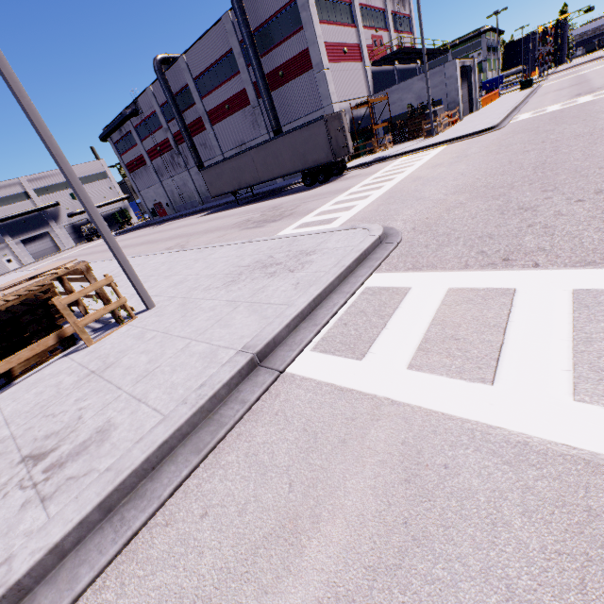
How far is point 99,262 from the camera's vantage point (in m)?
20.4

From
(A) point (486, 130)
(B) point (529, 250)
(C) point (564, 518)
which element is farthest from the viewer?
(A) point (486, 130)

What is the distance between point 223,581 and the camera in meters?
2.16

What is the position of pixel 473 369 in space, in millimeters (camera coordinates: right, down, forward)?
(1759, 693, 3102)

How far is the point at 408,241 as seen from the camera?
22.2ft

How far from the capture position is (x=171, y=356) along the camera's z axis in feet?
16.1

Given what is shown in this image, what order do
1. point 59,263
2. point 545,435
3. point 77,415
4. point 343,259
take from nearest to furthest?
1. point 545,435
2. point 77,415
3. point 343,259
4. point 59,263

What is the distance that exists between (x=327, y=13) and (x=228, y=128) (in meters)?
14.3

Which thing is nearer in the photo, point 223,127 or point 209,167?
point 209,167

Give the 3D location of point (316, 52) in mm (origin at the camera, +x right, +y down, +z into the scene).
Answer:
(1195, -20393, 24672)

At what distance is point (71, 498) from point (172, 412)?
1126 millimetres

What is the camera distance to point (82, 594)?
2.38 metres

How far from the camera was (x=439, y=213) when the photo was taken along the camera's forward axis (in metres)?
7.76

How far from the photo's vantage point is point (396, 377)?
3330 millimetres

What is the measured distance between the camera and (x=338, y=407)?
127 inches

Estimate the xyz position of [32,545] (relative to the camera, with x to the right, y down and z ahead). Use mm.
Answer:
(-2300, 2083, 2578)

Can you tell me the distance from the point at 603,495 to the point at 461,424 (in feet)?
2.96

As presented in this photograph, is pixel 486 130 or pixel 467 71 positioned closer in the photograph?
pixel 486 130

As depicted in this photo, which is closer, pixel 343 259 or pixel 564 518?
pixel 564 518

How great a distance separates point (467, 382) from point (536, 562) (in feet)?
4.75

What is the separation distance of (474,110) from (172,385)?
41.6 m

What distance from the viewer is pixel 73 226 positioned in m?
66.4

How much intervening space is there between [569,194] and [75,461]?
9386 mm
